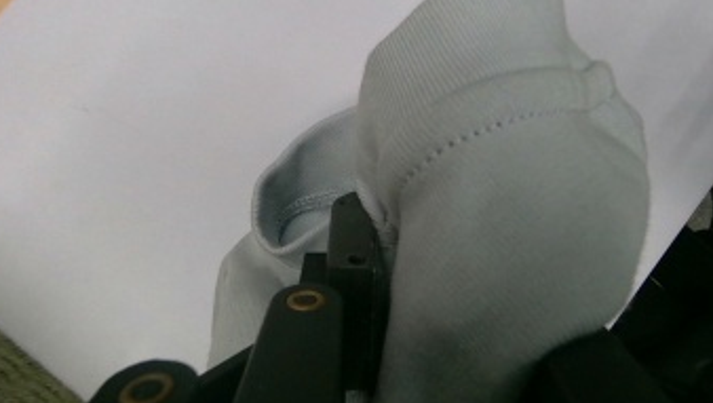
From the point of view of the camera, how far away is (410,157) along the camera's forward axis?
0.077 metres

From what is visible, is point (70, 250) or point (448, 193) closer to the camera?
point (448, 193)

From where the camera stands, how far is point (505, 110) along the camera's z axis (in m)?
0.071

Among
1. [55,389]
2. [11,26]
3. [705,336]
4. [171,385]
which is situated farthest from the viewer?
[705,336]

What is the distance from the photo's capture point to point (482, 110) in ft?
0.236

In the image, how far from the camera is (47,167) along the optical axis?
12.94 inches

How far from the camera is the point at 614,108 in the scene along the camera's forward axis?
0.076 metres

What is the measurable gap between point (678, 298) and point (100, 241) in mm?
518

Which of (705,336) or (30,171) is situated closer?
(30,171)

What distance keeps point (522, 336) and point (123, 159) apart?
0.331 meters

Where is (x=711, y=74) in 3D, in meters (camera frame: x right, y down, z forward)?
(0.261, -0.093, 0.337)

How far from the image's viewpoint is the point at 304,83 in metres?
0.335

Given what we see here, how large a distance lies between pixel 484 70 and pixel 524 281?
3.4 cm

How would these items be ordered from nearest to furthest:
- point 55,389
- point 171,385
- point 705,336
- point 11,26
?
point 171,385 < point 55,389 < point 11,26 < point 705,336

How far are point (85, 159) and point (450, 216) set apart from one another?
0.336 metres

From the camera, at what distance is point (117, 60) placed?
0.334m

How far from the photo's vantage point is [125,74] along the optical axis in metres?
0.333

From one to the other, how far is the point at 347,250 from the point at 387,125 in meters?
0.026

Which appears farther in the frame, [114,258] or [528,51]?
[114,258]

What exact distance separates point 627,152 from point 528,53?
0.072ft

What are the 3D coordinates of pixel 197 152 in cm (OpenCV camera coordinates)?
(-11.6, -3.5, 33.1)

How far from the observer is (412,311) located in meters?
0.073

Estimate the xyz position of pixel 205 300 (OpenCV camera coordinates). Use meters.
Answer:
(-0.108, 0.071, 0.325)
